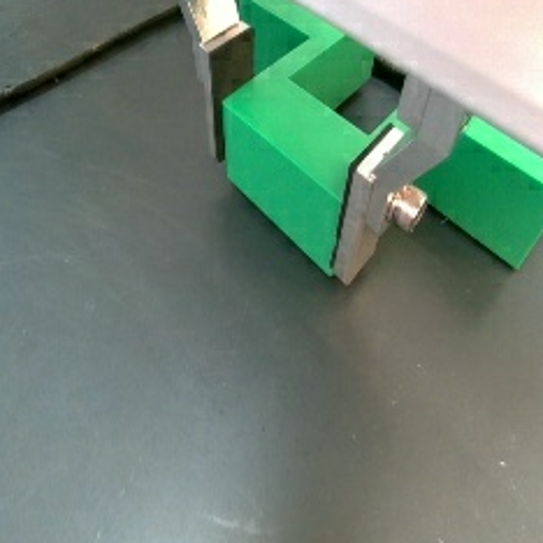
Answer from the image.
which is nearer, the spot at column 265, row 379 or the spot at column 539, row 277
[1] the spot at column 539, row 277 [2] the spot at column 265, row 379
2
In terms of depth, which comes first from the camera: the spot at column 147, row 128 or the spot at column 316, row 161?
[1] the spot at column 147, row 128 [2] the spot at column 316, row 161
2
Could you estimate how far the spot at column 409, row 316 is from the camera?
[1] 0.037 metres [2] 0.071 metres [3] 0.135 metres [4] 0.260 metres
3
